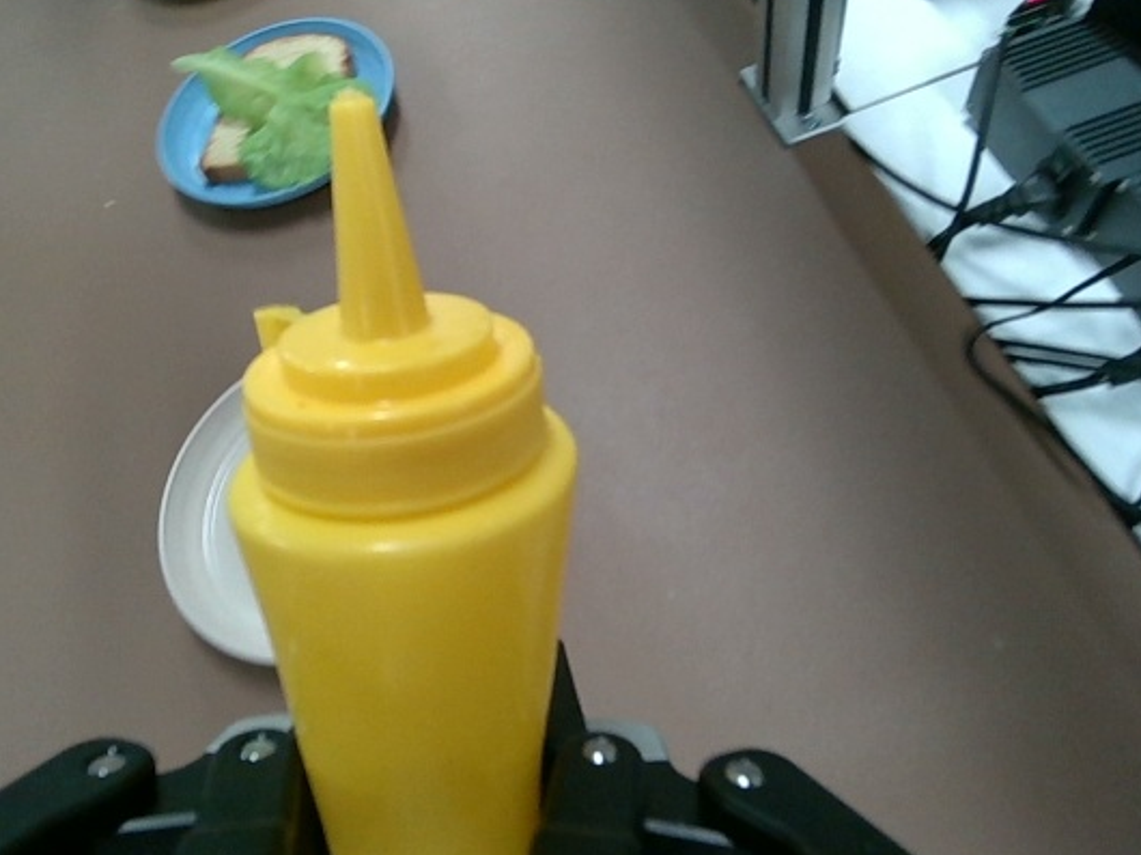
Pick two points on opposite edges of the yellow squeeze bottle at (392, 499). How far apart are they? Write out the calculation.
Physical size ≈ 3.8 cm
Endpoints: (234, 482), (570, 518)
Size in the image = √((570 − 234)² + (518 − 482)²) = 338 px
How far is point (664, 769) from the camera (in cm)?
12.1
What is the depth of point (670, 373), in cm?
50.4
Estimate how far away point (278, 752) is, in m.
0.116
